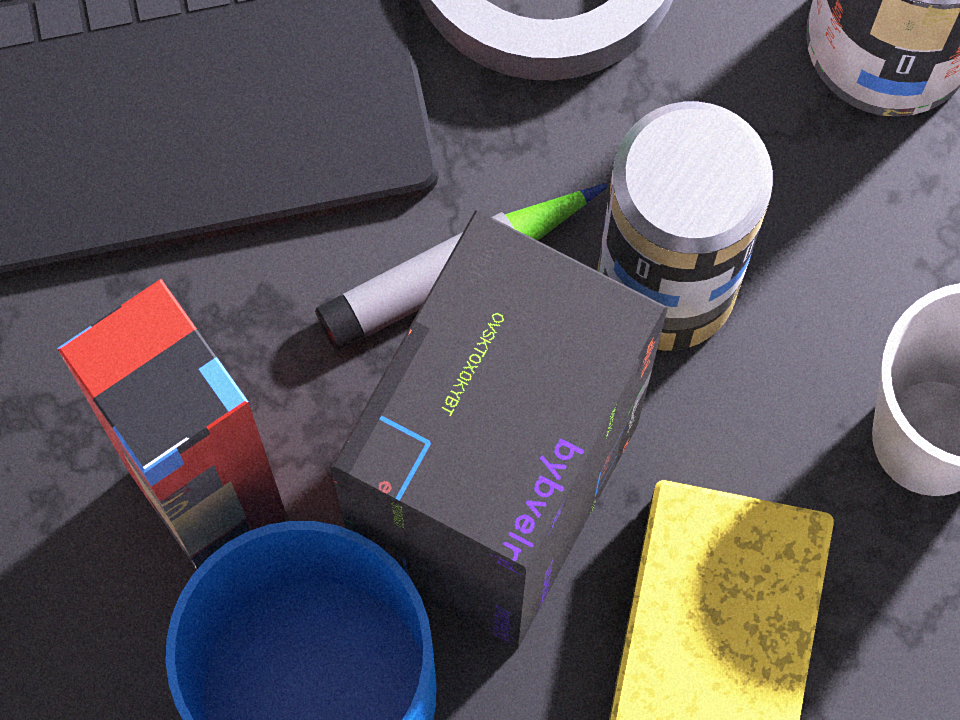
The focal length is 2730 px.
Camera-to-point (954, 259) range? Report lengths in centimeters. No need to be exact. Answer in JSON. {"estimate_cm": 103}
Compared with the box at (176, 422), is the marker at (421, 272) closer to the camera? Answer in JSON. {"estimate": false}
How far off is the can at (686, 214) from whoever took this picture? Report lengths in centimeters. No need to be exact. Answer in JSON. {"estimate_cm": 90}
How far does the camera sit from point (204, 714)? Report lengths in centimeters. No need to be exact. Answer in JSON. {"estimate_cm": 98}
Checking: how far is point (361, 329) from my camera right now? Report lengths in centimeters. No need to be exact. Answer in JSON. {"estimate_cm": 101}
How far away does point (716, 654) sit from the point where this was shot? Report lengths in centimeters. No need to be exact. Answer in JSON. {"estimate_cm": 96}
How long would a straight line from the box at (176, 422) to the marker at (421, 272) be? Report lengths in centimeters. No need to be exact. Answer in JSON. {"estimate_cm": 20}
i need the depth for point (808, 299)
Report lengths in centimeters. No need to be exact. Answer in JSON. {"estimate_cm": 103}
